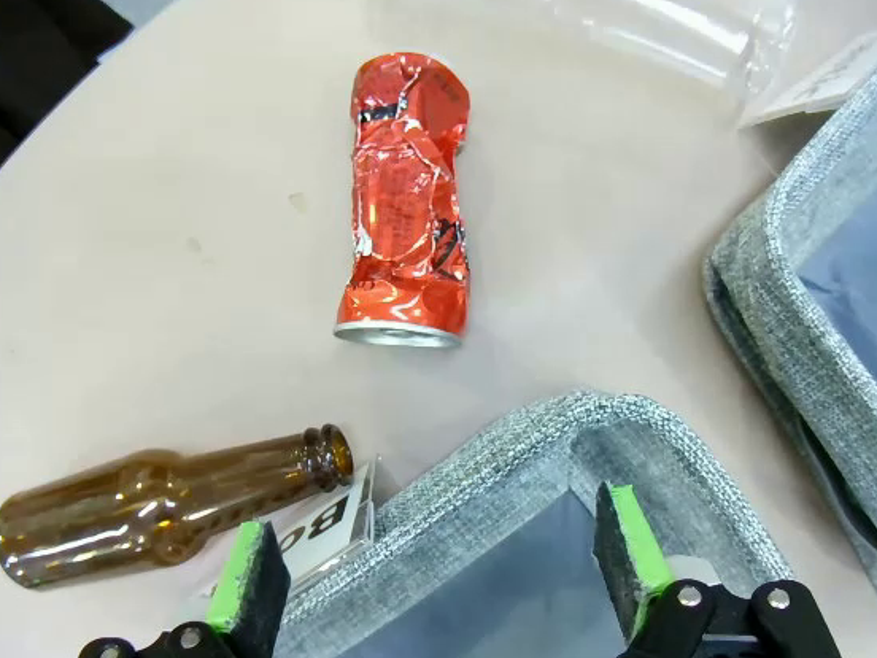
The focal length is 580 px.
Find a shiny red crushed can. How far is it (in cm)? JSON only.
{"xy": [405, 202], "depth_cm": 21.8}
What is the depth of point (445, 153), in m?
0.229
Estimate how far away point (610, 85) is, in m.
0.251
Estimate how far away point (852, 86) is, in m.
0.169
